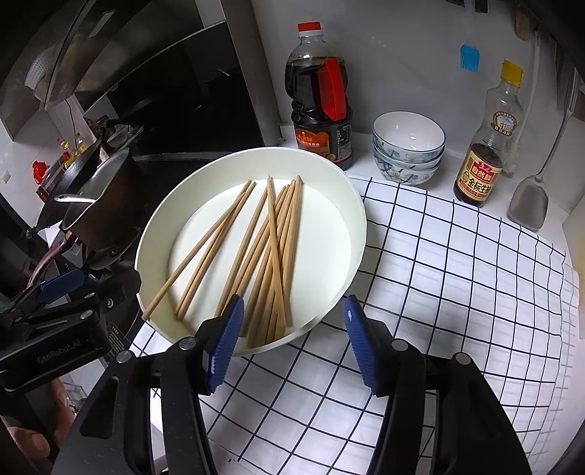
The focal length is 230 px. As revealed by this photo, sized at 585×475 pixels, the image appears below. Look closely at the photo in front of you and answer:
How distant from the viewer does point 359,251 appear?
0.655ft

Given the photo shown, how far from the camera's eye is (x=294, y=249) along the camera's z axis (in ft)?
0.913

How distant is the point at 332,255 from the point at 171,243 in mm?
243

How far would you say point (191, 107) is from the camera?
1.223ft

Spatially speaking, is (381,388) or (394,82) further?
(394,82)

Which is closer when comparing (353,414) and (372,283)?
(353,414)

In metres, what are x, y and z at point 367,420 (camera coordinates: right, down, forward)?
(0.078, 0.181, 0.178)

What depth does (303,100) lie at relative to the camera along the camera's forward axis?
0.282 m

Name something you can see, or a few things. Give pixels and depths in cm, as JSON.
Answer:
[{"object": "plain wooden chopsticks", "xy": [271, 252], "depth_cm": 27.4}, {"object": "black-and-white checked cloth", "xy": [457, 292], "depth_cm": 23.1}]

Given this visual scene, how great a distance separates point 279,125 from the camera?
43.6 cm

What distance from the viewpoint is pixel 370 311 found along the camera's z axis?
0.799ft

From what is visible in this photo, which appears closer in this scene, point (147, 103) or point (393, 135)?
point (393, 135)

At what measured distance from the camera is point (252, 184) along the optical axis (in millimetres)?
348

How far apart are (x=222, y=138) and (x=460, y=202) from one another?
472 millimetres

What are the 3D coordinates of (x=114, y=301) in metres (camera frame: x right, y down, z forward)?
(-0.103, 0.030, 0.098)

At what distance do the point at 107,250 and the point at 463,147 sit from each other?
0.668 metres

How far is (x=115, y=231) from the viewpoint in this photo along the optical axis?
284 millimetres

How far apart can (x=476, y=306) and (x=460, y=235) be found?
0.348 ft
